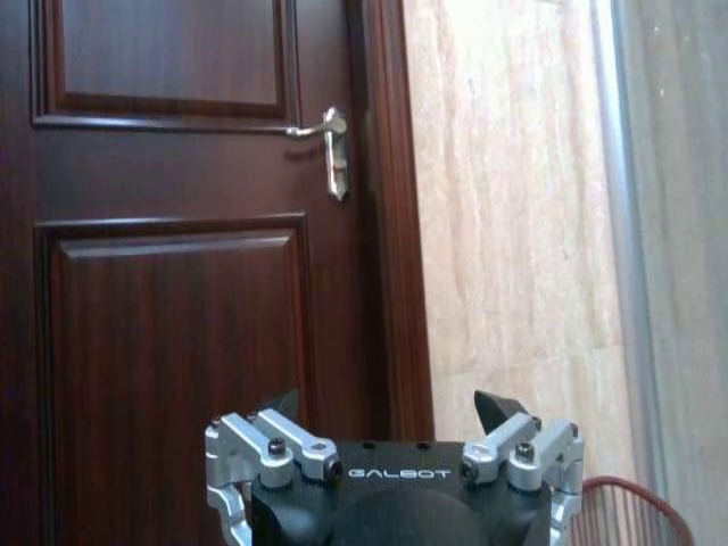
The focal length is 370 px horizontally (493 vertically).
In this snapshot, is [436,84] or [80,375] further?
[436,84]

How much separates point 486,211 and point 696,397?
1.923ft

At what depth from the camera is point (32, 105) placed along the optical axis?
634mm

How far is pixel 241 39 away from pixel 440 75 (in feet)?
1.325

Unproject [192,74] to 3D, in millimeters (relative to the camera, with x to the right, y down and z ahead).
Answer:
(-339, -293, 713)

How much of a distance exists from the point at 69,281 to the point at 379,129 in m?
0.577

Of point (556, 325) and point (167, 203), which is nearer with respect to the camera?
point (167, 203)

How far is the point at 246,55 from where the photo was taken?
0.743 meters

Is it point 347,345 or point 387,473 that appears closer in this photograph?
point 387,473

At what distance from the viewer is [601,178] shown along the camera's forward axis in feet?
2.772

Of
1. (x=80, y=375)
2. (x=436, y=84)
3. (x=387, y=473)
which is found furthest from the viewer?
(x=436, y=84)

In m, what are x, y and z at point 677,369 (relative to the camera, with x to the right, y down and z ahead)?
(0.680, 0.152, 0.817)

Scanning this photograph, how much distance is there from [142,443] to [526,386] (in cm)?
72.8

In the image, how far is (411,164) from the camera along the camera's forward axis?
694 millimetres

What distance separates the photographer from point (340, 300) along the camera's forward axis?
0.762 meters

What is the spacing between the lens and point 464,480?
13.5cm

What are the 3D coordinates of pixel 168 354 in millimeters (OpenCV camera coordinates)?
(-363, 104, 672)

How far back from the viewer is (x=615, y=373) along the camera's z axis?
0.819 m

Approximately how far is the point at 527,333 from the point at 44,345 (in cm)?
87.7

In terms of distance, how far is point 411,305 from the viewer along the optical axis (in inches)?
26.65

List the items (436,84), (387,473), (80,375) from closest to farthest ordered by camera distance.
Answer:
1. (387,473)
2. (80,375)
3. (436,84)

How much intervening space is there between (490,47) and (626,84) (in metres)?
0.326

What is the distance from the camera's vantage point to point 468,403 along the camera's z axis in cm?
71.4
